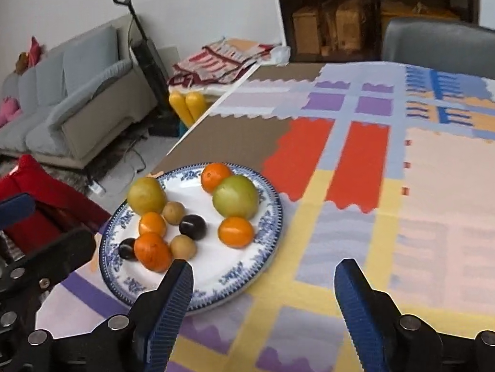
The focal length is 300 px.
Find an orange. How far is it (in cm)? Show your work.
Position in the image: (236, 232)
Opposite edges: (218, 232), (254, 232)
Size in pixels = 254 - 218 = 36 px
Actual size ≈ 3.6 cm
Distance from the camera = focal length · actual size / size in pixels = 300 · 3.6 / 36 = 30.0 cm
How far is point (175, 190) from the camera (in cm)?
37.8
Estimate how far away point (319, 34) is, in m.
1.234
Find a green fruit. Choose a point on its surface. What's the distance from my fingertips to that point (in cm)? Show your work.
Where the fingertips would meet: pixel (266, 267), depth ≈ 12.9 cm
Green fruit: pixel (236, 198), depth ≈ 29.9 cm
Forward = object depth - fingertip depth = 29.9 - 12.9 = 17.0 cm
Right of the fingertips ≈ -2.9 cm
Down from the fingertips ≈ -2.4 cm
Distance = √(forward² + right² + down²) = √(17.0² + (-2.9)² + (-2.4)²) = 17.4 cm
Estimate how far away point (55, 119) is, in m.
1.344
